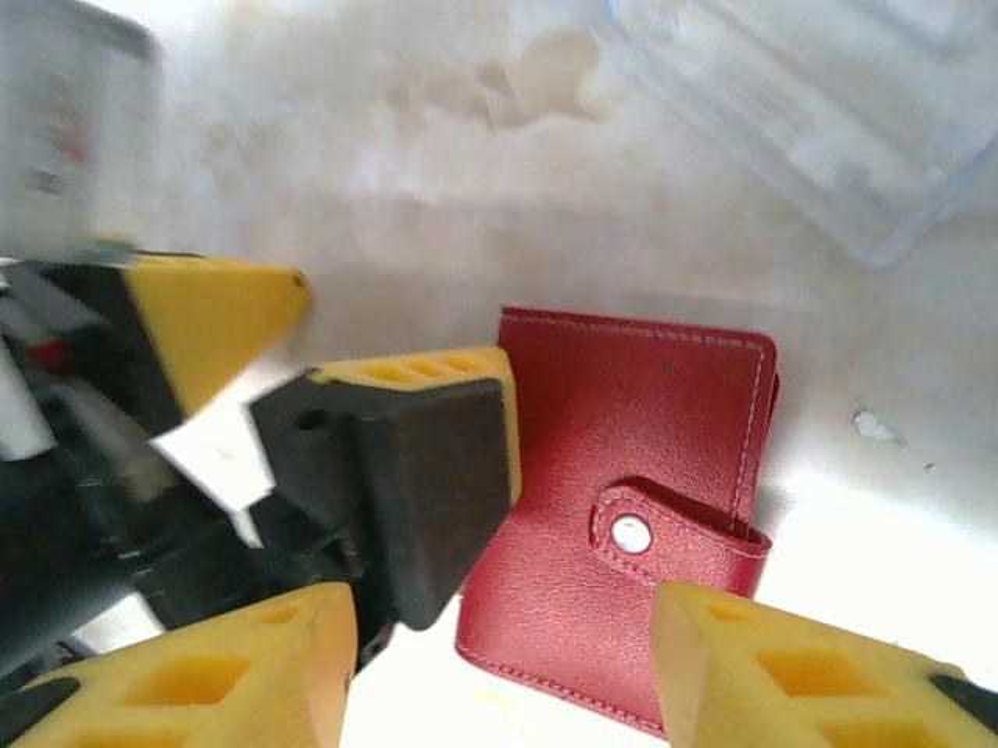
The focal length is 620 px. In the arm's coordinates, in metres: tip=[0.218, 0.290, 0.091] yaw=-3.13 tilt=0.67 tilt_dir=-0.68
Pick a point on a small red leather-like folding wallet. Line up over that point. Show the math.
Small red leather-like folding wallet: at (646, 413)
Where the gripper would land: (639, 515)
Offset right in the image ≈ 0.001 m
Offset up in the image ≈ 0.025 m
Image right, in the arm's axes = (cos(yaw), sin(yaw)) = (cos(-3.13), sin(-3.13)) = (-1.000, -0.012)
Image up, in the arm's axes = (-sin(yaw), cos(yaw)) = (0.012, -1.000)
Move = offset right * image right + offset up * image up = 0.001 * (-1.000, -0.012) + 0.025 * (0.012, -1.000) = (-0.001, -0.025) m
Target = tip + move = (0.218, 0.290) + (-0.001, -0.025) = (0.217, 0.265) m
Length of the move = sqrt((-0.001)^2 + (-0.025)^2) = 0.025 m
Lined up before moving (within 0.02 m)? 0.025 >= 0.02, so no
